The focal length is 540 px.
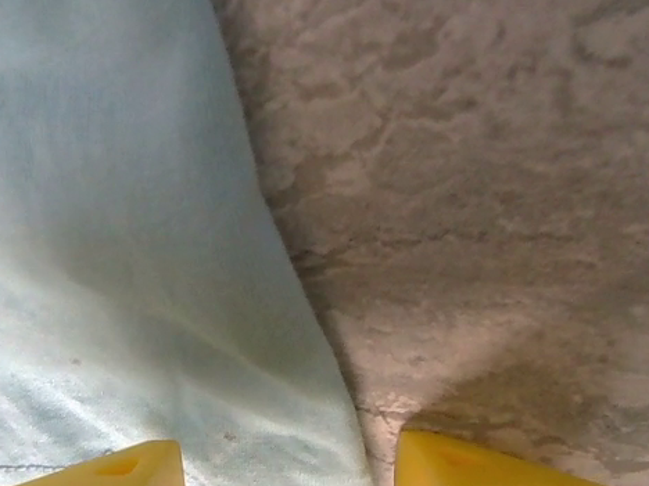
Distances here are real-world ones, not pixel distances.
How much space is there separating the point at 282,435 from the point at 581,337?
0.166ft

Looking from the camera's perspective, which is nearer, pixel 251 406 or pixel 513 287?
pixel 513 287

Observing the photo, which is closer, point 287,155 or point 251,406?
point 287,155

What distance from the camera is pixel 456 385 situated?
8.0cm

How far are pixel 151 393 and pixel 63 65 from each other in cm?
6.0

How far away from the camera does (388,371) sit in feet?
0.269

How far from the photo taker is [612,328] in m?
0.067

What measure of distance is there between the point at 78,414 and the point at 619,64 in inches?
4.27

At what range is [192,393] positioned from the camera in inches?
3.66

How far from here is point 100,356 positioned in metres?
0.093

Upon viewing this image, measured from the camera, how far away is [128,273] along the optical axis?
79 millimetres

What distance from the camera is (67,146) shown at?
6.7 cm

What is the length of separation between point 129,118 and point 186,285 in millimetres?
25

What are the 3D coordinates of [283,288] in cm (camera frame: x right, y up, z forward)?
(-0.6, -0.6, 7.5)

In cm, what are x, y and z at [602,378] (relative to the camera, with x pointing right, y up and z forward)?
(3.6, -1.8, 7.2)

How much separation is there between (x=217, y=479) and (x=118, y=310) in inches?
1.70

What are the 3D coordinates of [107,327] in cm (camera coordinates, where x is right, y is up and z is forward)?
(-3.7, -1.4, 8.8)

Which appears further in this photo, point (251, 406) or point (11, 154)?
point (251, 406)

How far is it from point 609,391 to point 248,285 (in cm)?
5.0

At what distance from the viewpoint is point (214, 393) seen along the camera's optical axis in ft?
0.300

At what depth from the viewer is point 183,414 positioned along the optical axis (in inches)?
3.82
